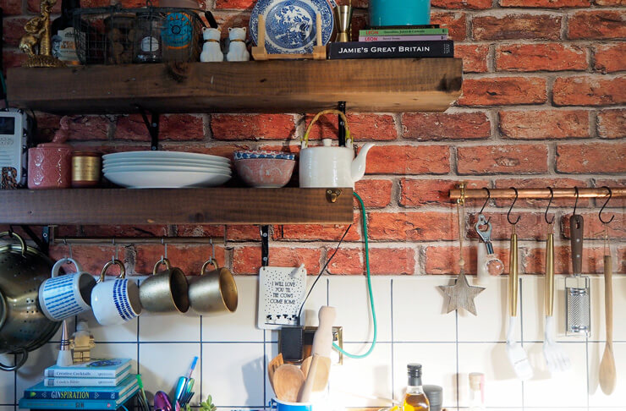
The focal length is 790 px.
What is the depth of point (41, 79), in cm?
165.5
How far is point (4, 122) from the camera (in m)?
1.820
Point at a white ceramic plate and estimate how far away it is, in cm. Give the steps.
Location: (167, 169)
Edges: (102, 169), (229, 169)
Size in the image = 229 - 102 = 127 px
True size: about 26.6 cm
Depth = focal length * true size / size in the image = 790 * 26.6 / 127 = 165.5 cm
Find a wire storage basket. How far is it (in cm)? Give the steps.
Location: (138, 34)
Edges: (77, 34), (200, 35)
Size in the image = sqrt((200 - 77)^2 + (35 - 34)^2) = 123 px
True size: about 26.6 cm
Depth = focal length * true size / size in the image = 790 * 26.6 / 123 = 170.8 cm
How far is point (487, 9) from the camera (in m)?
1.873
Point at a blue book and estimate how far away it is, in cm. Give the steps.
Location: (81, 391)
Edges: (24, 394), (137, 384)
Size in the image = sqrt((137 - 24)^2 + (394 - 384)^2) = 113 px
True size: about 25.0 cm
Depth = focal length * true size / size in the image = 790 * 25.0 / 113 = 174.8 cm
